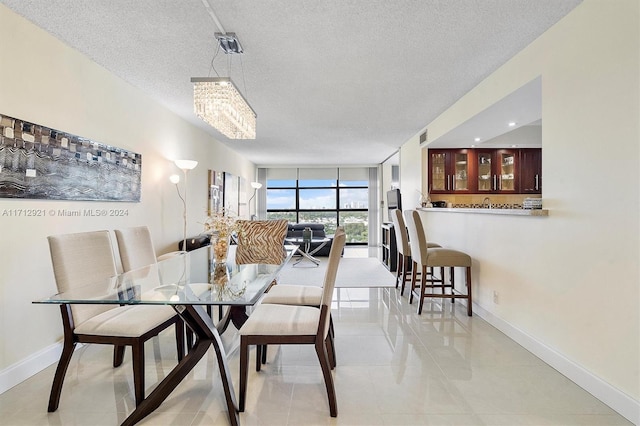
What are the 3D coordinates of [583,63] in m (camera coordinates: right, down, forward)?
(1.69, -0.96, 2.04)

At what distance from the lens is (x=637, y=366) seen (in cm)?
169

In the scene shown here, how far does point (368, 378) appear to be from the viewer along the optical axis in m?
2.16

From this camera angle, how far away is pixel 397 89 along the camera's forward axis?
3.45 metres

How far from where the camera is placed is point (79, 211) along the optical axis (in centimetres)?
266

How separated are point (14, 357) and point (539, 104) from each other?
4.71 m

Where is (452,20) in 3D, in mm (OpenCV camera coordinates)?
(911, -1324, 2186)

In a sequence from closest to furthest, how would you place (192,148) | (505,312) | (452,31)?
(452,31) → (505,312) → (192,148)

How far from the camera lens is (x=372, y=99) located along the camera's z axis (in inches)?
148

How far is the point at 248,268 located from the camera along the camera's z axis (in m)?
2.49

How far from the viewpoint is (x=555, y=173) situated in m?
2.30

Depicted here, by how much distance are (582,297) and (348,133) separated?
406cm

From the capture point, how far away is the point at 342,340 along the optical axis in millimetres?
2785

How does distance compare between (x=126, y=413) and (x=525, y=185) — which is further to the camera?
(x=525, y=185)

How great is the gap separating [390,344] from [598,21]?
2.63m

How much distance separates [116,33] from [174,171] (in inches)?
85.9

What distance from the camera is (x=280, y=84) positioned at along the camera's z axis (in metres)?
3.31

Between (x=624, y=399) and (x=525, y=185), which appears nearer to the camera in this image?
(x=624, y=399)

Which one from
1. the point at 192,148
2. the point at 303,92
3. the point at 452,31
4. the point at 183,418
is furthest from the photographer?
the point at 192,148

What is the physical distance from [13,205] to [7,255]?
0.33m

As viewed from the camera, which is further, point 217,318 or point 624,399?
point 217,318

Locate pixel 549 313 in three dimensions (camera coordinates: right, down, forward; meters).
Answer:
(1.70, 0.75, 2.36)

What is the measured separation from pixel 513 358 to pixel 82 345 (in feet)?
11.5
